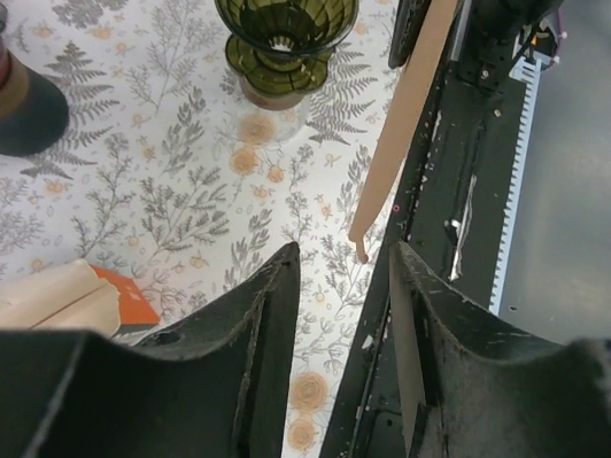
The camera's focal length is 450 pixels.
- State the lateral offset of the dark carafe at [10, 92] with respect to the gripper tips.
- From here, 28.6 cm to the left.
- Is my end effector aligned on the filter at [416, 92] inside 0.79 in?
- Nope
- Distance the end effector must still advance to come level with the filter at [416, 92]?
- 3.2 cm in the pointing direction.
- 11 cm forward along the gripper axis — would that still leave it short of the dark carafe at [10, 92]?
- Yep
